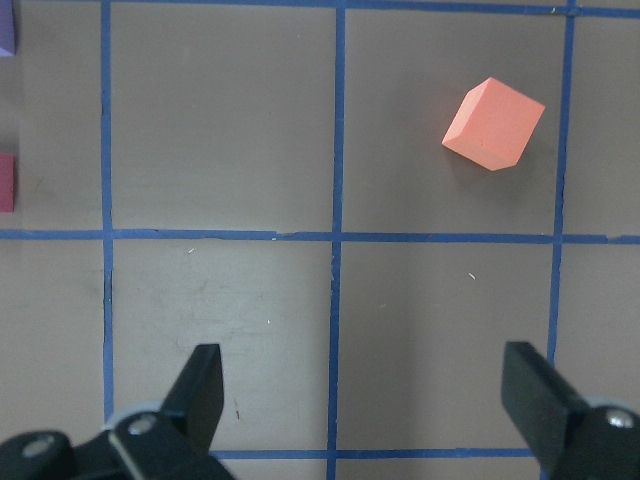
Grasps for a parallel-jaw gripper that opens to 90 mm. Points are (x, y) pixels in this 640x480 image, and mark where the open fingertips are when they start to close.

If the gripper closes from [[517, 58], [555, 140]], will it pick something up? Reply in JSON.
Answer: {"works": false, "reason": "slips"}

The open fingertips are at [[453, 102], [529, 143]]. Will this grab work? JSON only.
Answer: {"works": true}

